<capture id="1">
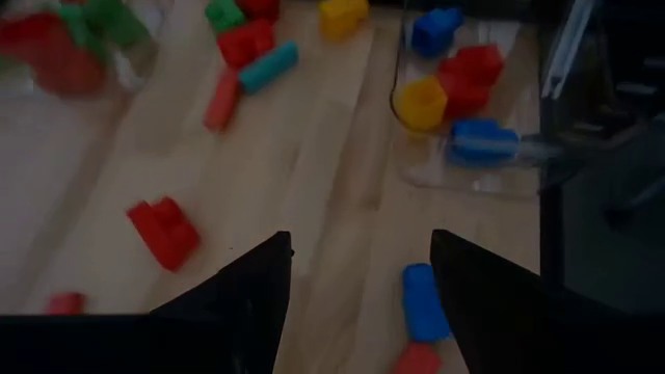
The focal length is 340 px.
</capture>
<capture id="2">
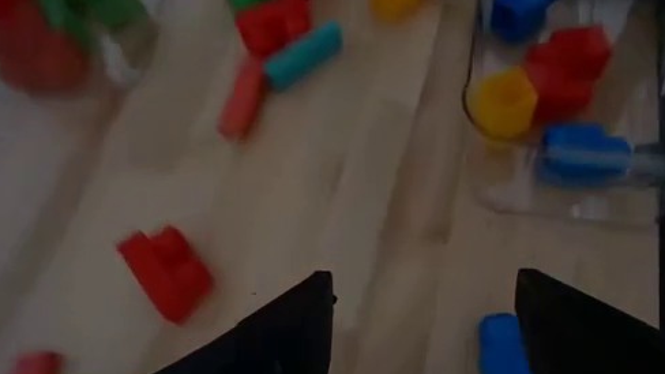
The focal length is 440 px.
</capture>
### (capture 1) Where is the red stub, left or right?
left

